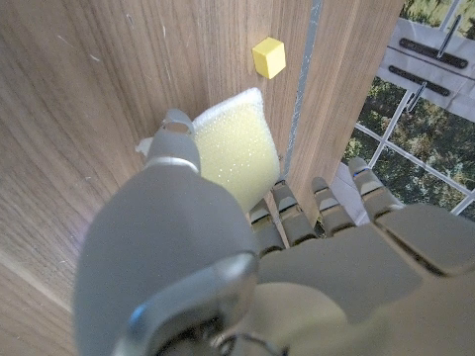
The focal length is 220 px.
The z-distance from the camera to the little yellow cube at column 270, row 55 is 22.9 cm.
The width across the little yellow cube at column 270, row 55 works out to 3.5 cm.
